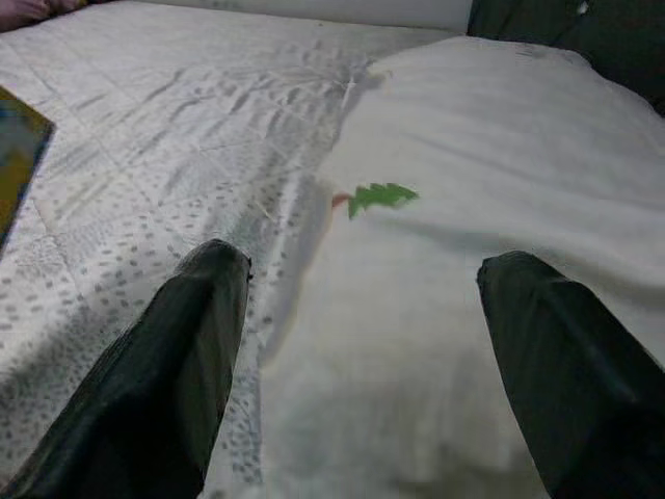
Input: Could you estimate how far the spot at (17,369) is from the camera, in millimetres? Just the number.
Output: 295
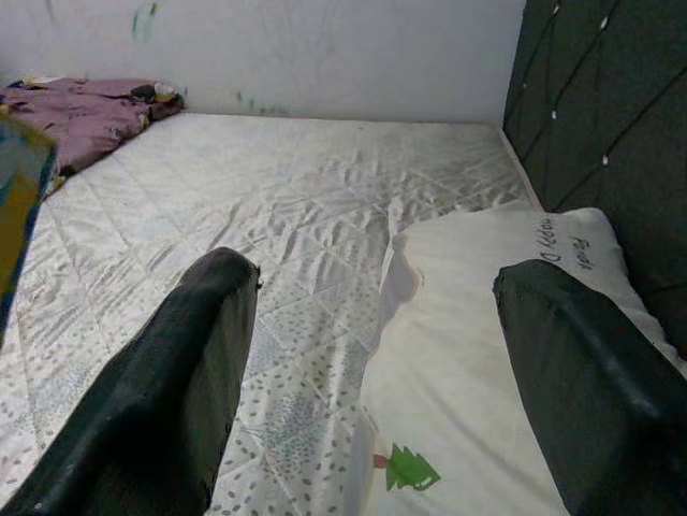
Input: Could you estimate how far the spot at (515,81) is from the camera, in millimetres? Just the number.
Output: 1210
